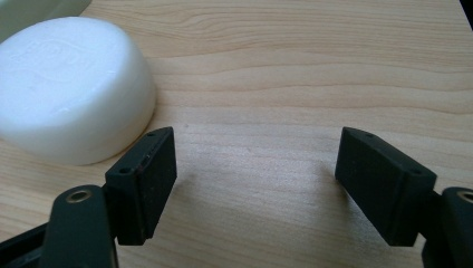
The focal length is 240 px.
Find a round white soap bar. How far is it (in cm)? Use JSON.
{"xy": [77, 92], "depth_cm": 8.9}
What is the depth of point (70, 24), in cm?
10.7
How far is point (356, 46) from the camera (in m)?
0.15
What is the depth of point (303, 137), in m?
0.12
